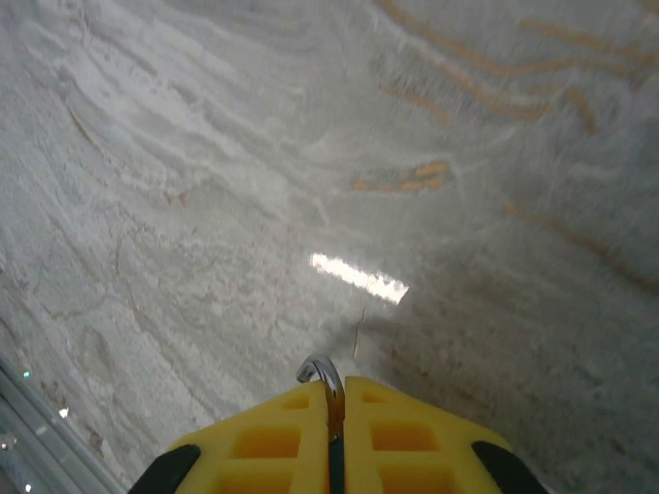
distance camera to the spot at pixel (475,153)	3 inches
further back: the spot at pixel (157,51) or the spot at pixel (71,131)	the spot at pixel (71,131)
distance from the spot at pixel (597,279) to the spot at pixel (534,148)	1 inch
